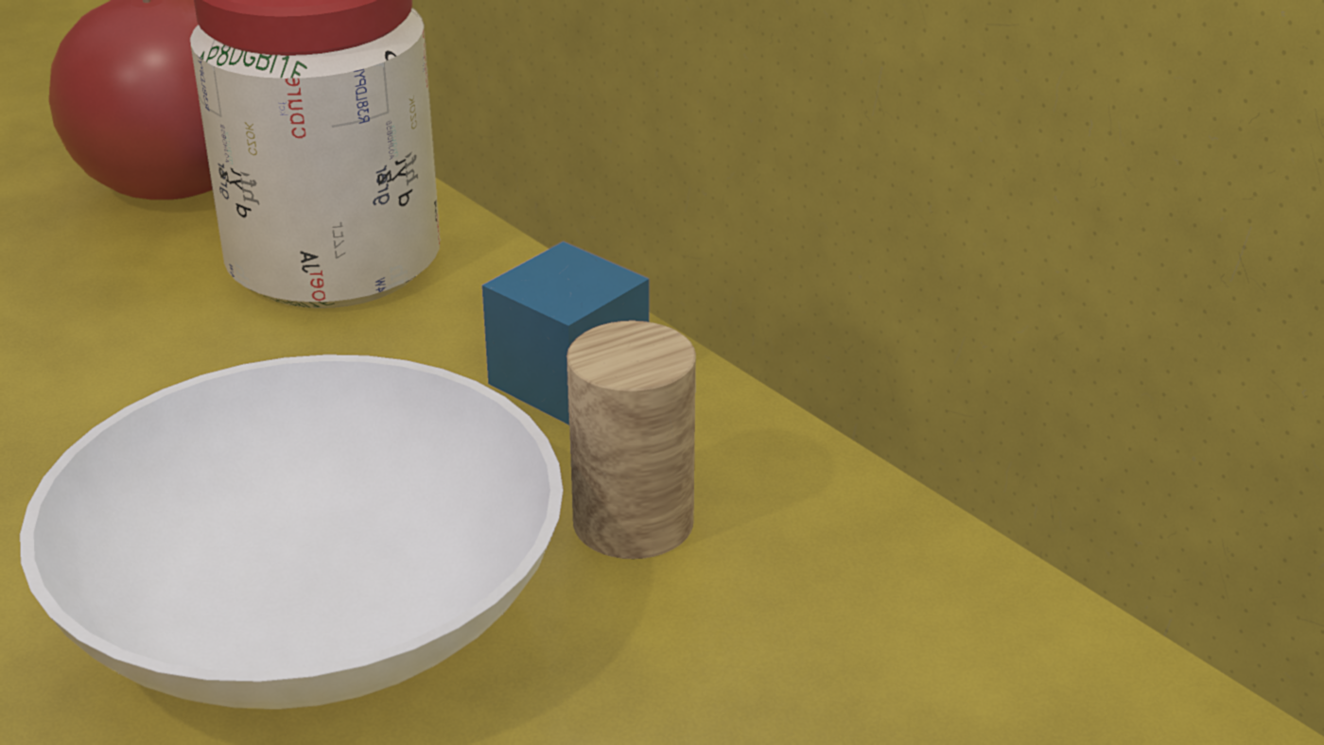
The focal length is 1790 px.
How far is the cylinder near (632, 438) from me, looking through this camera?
around 44.7 centimetres
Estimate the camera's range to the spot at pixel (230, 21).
around 52.3 centimetres
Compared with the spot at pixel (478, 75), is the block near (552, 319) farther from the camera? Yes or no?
no
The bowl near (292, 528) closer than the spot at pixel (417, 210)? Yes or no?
yes
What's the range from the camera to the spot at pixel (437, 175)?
around 123.6 centimetres
